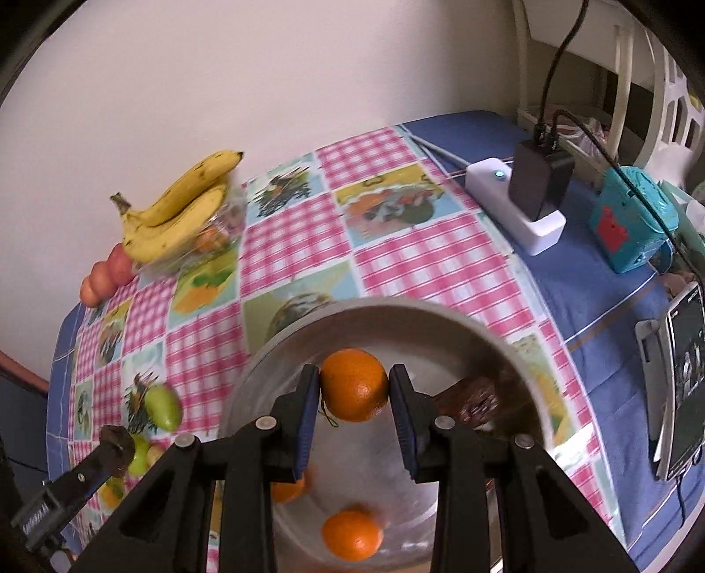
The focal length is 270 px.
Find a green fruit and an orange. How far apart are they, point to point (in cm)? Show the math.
Green fruit: at (162, 404), depth: about 20.6 cm
Orange: at (353, 378), depth: about 11.5 cm
Gap in the image plane: about 19.9 cm
Depth gap = 20.6 - 11.5 = 9.1 cm
Straight-line distance = sqrt(gap in the image plane^2 + depth gap^2) = sqrt(19.9^2 + 9.1^2) = 21.9 cm
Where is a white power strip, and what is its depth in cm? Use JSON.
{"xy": [488, 177], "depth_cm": 23.1}
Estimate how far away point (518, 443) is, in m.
0.066
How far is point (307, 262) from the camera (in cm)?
26.1
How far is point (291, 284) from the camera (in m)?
0.255
